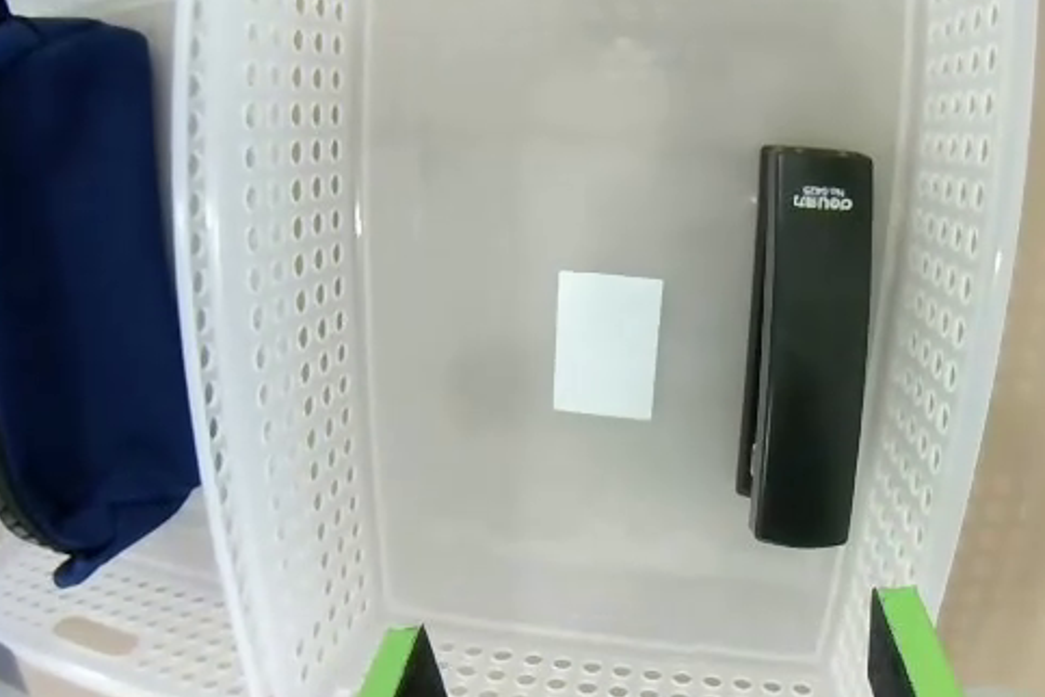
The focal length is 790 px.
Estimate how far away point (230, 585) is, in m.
0.231
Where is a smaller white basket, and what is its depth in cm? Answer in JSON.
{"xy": [139, 622], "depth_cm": 30.6}
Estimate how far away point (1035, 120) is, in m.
0.225
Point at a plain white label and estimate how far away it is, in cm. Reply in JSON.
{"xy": [609, 345], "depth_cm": 27.1}
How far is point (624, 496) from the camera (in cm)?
28.9
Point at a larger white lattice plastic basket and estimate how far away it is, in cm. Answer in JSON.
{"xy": [288, 308], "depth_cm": 23.8}
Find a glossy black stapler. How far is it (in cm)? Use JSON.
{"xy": [808, 340], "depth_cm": 21.6}
